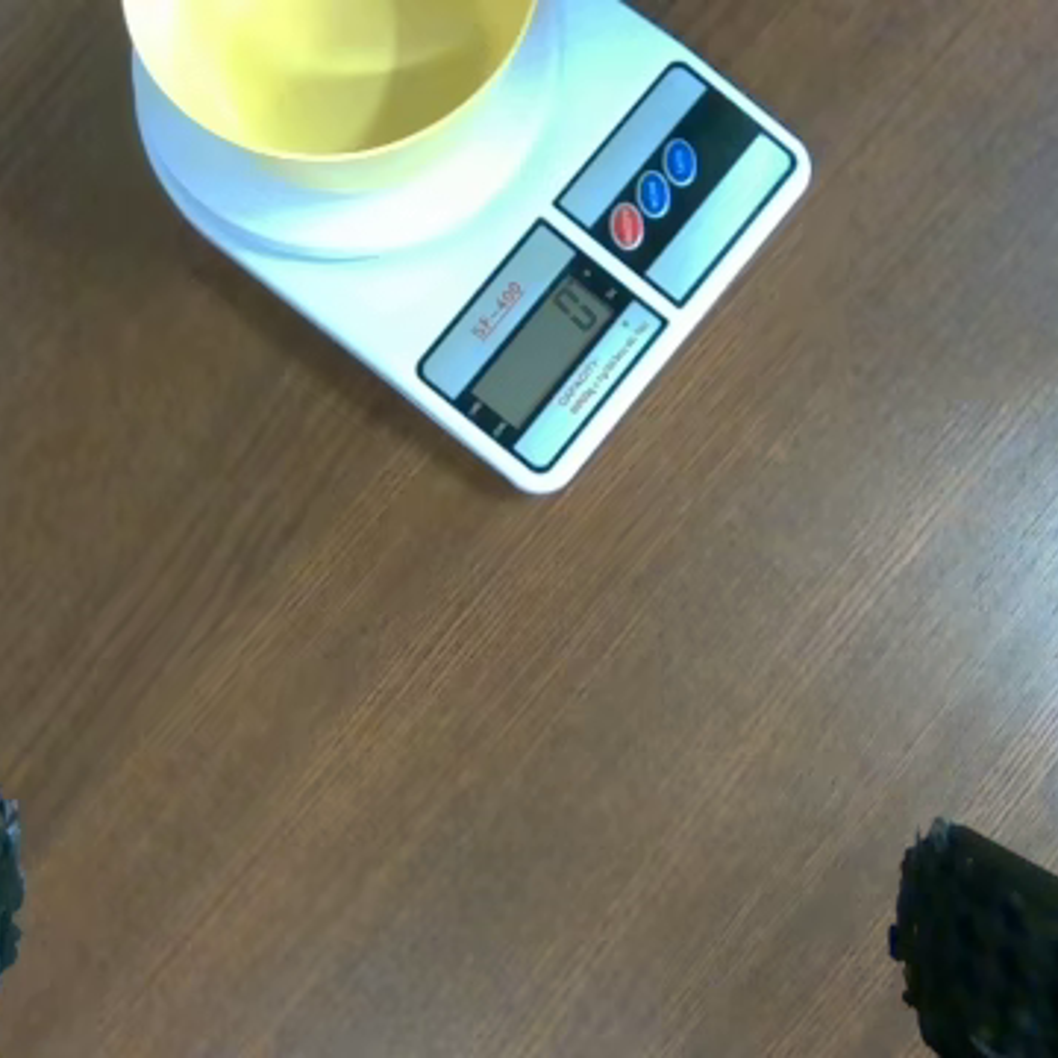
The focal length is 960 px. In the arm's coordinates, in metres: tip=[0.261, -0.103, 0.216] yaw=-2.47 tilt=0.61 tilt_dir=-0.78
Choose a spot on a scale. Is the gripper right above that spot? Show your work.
Scale: at (515, 277)
Where the gripper would land: (521, 734)
Offset right in the picture ≈ -0.002 m
Offset up in the picture ≈ 0.150 m
Picture right, in the arm's axes = (cos(yaw), sin(yaw)) = (cos(-2.47), sin(-2.47)) = (-0.783, -0.622)
Picture up, in the arm's axes = (-sin(yaw), cos(yaw)) = (0.622, -0.783)
Move = offset right × picture right + offset up × picture up = -0.002 × (-0.783, -0.622) + 0.150 × (0.622, -0.783) = (0.095, -0.116) m
Target = tip + move = (0.261, -0.103) + (0.095, -0.116) = (0.356, -0.219) m
Length of the move = √(0.095² + (-0.116)²) = 0.150 m
Lined up (within 0.02 m)? 0.150 ≥ 0.02, so no
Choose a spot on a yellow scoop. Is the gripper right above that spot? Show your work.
Yellow scoop: at (327, 83)
Where the gripper would land: (521, 734)
Offset right in the picture ≈ -0.063 m
Offset up in the picture ≈ 0.207 m
Picture right, in the arm's axes = (cos(yaw), sin(yaw)) = (cos(-2.47), sin(-2.47)) = (-0.783, -0.622)
Picture up, in the arm's axes = (-sin(yaw), cos(yaw)) = (0.622, -0.783)
Move = offset right × picture right + offset up × picture up = -0.063 × (-0.783, -0.622) + 0.207 × (0.622, -0.783) = (0.178, -0.123) m
Target = tip + move = (0.261, -0.103) + (0.178, -0.123) = (0.439, -0.226) m
Length of the move = √(0.178² + (-0.123)²) = 0.216 m
Lined up (within 0.02 m)? 0.216 ≥ 0.02, so no
